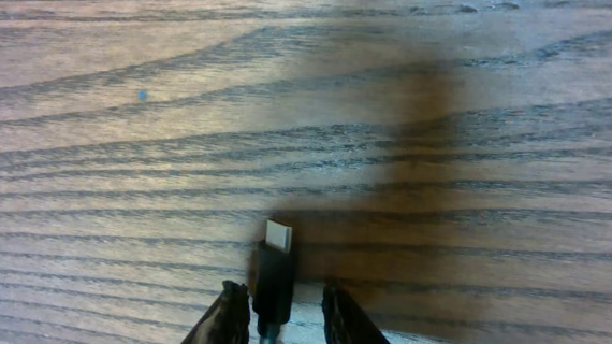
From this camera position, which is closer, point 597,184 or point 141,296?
point 597,184

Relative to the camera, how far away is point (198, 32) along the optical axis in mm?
93

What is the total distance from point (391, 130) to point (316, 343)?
0.065 m

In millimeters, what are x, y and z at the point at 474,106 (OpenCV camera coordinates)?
(38, -15, 81)

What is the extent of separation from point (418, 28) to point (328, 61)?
2.2 cm

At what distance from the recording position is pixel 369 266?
93mm

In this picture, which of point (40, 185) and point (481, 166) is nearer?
point (481, 166)

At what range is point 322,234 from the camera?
0.095 meters

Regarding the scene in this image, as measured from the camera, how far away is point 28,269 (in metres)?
0.125

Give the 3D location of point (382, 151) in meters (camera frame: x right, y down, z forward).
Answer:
(0.019, -0.005, 0.087)

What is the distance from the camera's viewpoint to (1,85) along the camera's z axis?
0.112 m

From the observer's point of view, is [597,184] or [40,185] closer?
[597,184]

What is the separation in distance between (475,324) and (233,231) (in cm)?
6.9

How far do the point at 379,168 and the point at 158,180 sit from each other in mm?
65

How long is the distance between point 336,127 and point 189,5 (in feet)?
0.167

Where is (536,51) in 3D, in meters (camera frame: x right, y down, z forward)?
(0.049, -0.026, 0.076)

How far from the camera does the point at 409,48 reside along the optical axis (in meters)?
0.082

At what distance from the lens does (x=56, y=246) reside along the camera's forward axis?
11.9 cm

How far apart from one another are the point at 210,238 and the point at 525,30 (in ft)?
0.310

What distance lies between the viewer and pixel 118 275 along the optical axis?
0.115 metres

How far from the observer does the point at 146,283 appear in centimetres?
11.2
